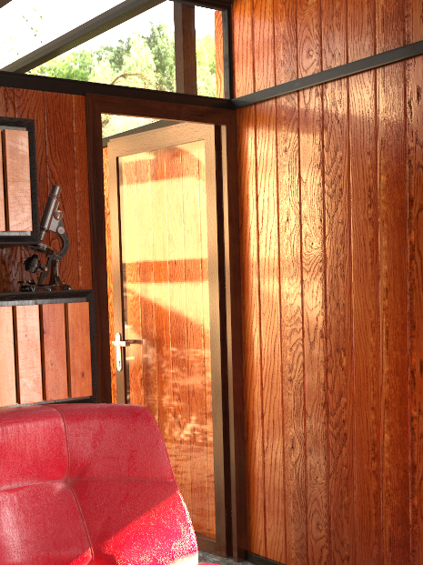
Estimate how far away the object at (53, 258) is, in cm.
268.7
